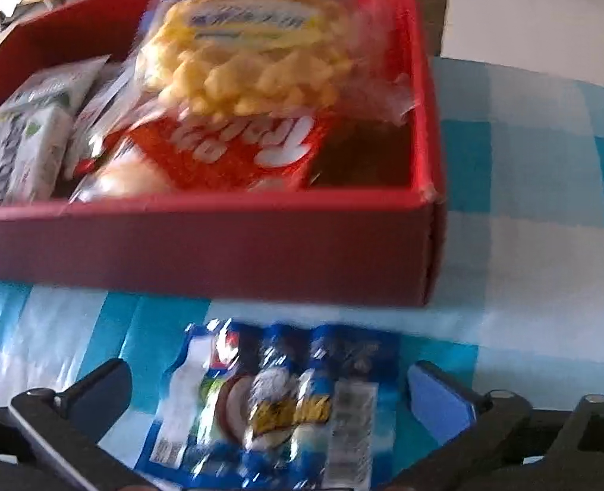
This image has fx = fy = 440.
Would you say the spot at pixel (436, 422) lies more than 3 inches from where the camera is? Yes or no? Yes.
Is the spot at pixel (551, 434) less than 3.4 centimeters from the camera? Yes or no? No.
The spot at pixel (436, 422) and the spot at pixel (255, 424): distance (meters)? 0.064 meters.
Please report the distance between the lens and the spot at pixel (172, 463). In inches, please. 5.7 inches.
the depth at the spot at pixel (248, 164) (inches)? 6.5 inches.
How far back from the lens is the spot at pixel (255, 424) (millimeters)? 143 millimeters.
